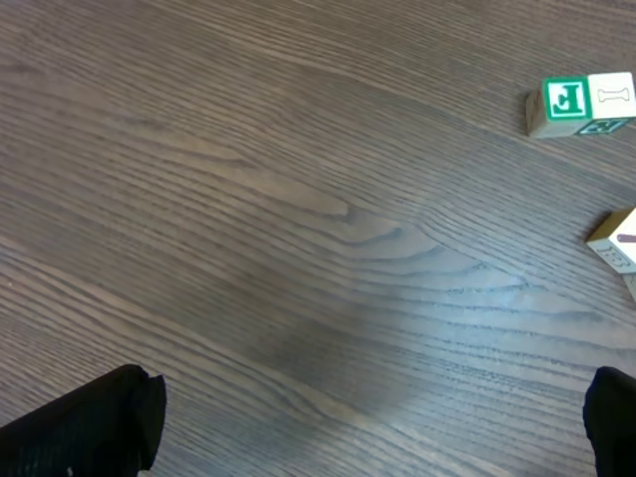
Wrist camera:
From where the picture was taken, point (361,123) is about thirty-one centimetres away.
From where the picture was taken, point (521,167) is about twenty-nine centimetres away.
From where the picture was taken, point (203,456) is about twenty-nine centimetres away.
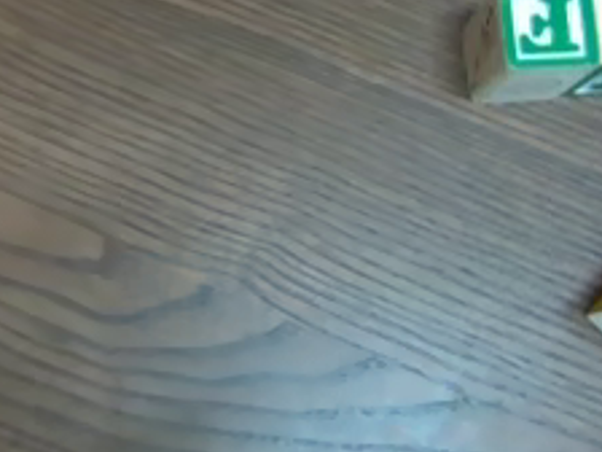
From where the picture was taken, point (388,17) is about thirty-three centimetres away.
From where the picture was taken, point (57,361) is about twenty-eight centimetres away.
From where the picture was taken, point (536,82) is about thirty-two centimetres away.
